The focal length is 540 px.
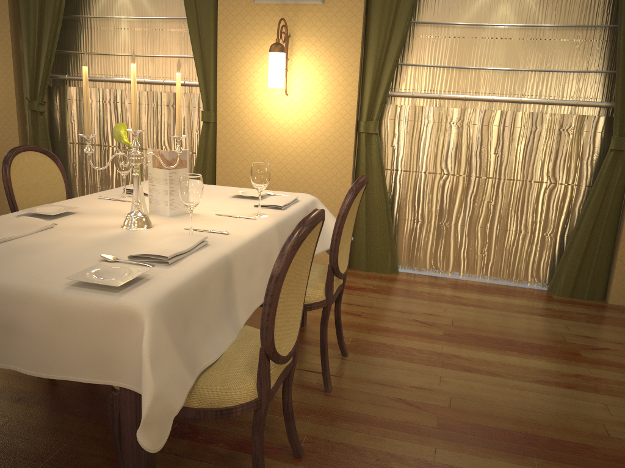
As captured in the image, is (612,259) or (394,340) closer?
(394,340)

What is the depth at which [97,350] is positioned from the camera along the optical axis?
1.39 metres

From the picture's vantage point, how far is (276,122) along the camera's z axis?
405cm

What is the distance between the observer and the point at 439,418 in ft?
7.39

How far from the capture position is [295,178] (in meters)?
4.11

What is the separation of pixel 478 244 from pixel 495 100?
3.43ft

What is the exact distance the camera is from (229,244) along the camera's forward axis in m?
1.90

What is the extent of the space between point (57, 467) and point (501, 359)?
2.10m

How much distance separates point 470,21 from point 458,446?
9.54 ft

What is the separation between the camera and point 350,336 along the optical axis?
2999 millimetres

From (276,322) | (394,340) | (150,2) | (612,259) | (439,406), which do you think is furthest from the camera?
(150,2)

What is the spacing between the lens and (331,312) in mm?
3317

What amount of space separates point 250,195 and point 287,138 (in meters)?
1.45

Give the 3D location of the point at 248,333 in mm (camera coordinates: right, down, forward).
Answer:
(-216, 333, 1817)

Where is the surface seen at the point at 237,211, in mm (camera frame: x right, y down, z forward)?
(-340, -103, 2441)

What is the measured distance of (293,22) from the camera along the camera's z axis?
385 centimetres

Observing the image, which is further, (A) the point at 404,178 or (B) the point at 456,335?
(A) the point at 404,178

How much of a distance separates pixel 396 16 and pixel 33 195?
2559mm

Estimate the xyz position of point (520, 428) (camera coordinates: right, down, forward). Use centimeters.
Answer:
(85, 80, 222)

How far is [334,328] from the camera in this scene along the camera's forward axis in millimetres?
3090

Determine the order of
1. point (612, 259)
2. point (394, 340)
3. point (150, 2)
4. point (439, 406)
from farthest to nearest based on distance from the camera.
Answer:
point (150, 2) → point (612, 259) → point (394, 340) → point (439, 406)

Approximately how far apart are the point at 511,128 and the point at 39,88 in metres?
3.78

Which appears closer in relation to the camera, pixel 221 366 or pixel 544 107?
pixel 221 366
